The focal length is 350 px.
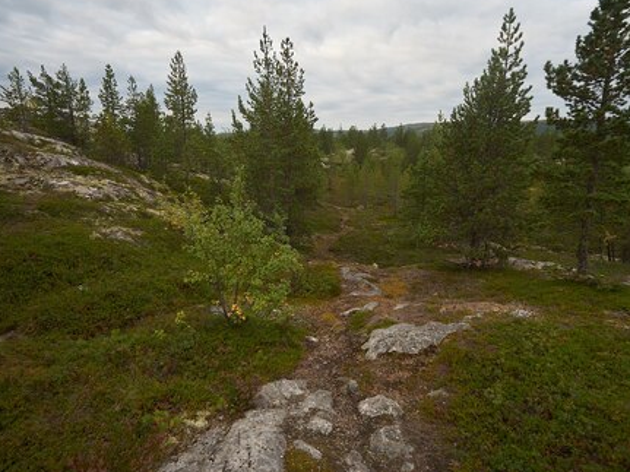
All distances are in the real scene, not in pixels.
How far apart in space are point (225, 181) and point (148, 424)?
4575 cm

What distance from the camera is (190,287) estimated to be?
2006 cm

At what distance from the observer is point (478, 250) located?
84.1 feet

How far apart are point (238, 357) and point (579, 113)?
22129 mm

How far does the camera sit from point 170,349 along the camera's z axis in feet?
43.9

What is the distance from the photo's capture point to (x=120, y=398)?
10805 mm

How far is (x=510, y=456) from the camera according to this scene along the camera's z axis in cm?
847

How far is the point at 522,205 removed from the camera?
78.8ft

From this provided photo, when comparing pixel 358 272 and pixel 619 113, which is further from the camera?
pixel 358 272

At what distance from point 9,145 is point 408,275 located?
46461 millimetres

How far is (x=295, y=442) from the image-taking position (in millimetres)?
9399

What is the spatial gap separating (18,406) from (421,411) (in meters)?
11.7

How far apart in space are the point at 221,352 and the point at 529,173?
21.1 metres

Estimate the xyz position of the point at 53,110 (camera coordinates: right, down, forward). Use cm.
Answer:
(-4294, -2072, 5965)

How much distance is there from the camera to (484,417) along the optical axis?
988 cm

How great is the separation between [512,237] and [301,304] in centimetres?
1601

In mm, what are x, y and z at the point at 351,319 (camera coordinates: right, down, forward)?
(1903, 4241, 17712)

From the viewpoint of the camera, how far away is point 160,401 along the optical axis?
1098cm

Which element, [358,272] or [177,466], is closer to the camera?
[177,466]

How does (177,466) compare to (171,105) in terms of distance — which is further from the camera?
(171,105)

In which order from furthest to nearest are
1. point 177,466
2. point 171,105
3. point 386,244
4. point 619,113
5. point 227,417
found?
point 171,105
point 386,244
point 619,113
point 227,417
point 177,466

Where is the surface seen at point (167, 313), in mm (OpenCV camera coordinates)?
(-7060, 3732, 17174)

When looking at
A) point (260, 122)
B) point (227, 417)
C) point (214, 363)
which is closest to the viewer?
point (227, 417)
